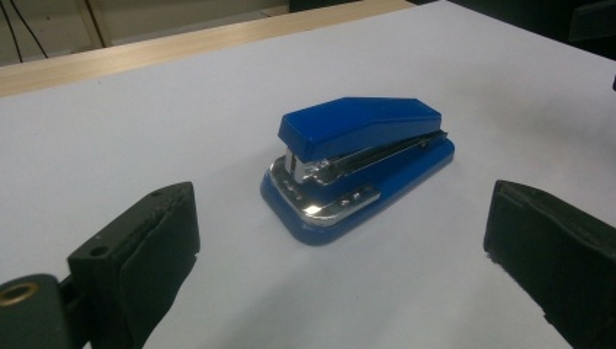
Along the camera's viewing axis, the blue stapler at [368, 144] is 16.4 cm out.
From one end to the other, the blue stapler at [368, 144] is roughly 11.4 cm.
